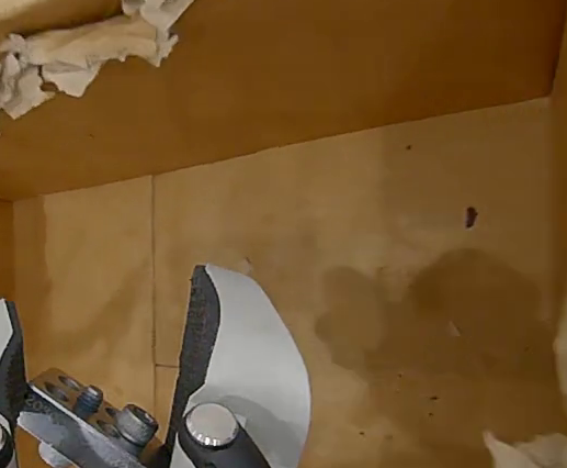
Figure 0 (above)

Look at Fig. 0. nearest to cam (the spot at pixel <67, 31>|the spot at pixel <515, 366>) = the spot at pixel <67, 31>
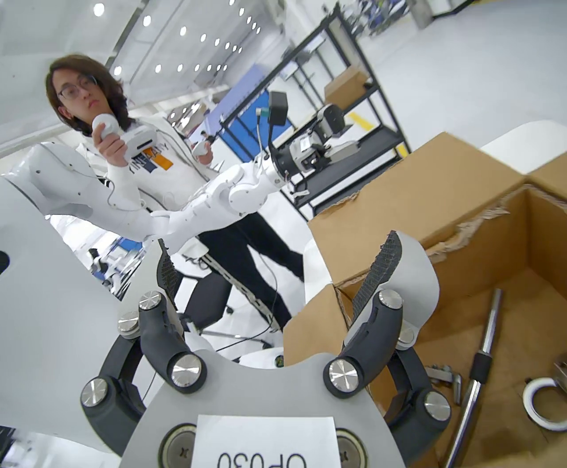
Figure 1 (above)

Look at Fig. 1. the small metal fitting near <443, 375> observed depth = 0.243 m
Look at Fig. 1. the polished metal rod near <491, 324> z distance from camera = 0.243 m
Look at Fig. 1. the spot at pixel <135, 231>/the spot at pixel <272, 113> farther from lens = the spot at pixel <135, 231>
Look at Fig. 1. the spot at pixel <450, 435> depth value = 0.210 m
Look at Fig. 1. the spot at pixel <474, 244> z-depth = 0.229 m
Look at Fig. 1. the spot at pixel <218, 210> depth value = 0.504 m
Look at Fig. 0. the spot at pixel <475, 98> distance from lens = 0.239 m
